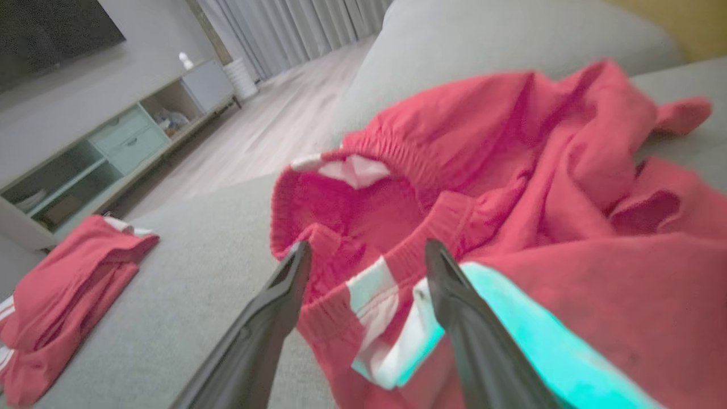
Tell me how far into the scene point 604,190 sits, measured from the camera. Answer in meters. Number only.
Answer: 0.118
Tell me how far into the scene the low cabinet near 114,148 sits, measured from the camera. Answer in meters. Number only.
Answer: 1.706
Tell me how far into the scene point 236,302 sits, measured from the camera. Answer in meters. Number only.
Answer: 0.203
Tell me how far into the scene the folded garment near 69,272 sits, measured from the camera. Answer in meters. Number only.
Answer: 0.271
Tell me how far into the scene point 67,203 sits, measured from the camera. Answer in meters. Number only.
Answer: 1.598
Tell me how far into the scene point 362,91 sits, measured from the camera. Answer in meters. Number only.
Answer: 0.549
